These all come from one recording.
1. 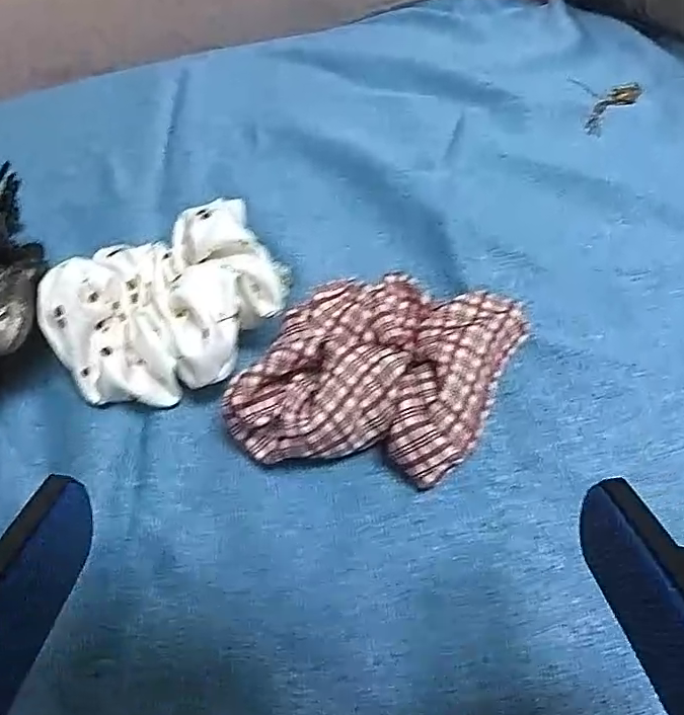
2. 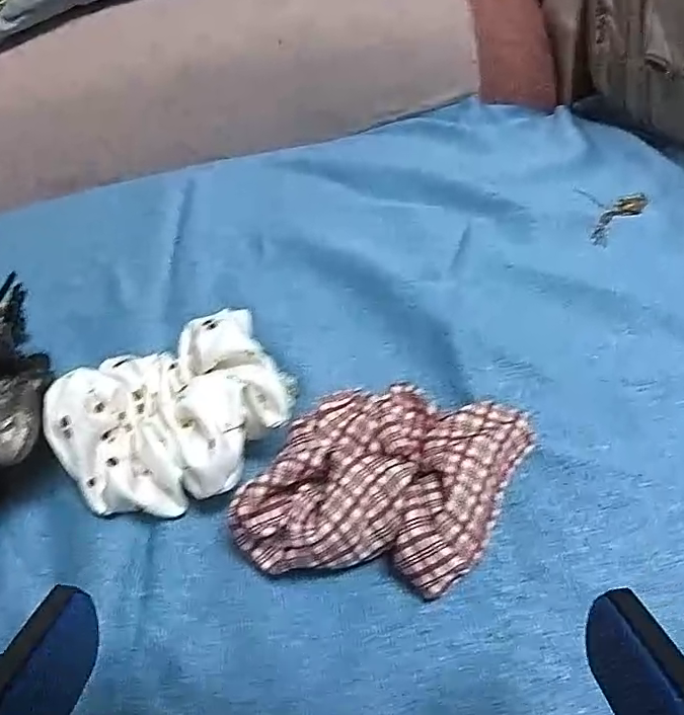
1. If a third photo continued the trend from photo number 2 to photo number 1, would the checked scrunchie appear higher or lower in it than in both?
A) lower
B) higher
B)
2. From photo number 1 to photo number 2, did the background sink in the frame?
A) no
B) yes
B)
